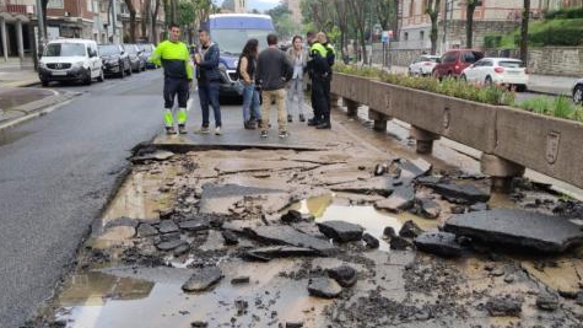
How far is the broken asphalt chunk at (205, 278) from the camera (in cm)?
499.2
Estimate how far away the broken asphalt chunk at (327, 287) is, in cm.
478.9
